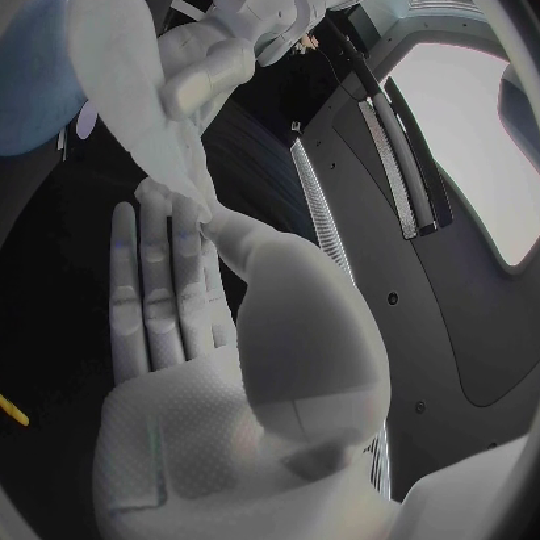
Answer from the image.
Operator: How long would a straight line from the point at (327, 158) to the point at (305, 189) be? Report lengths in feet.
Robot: Approximately 1.4 ft.
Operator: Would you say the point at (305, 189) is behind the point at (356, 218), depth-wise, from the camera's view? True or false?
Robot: True.
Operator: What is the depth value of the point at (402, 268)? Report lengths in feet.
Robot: Approximately 3.8 ft.
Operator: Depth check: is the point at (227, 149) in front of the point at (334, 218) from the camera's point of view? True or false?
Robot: True.
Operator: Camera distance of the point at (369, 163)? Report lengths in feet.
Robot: Approximately 5.0 ft.
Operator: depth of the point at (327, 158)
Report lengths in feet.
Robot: Approximately 6.5 ft.
